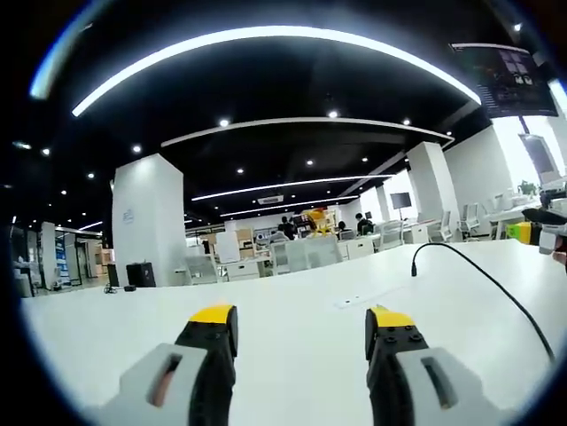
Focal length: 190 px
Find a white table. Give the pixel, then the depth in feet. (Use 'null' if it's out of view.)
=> (292,337), 1.0 ft
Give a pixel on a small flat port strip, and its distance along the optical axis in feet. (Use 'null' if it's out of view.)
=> (357,300), 1.4 ft
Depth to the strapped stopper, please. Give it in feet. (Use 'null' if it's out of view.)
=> null
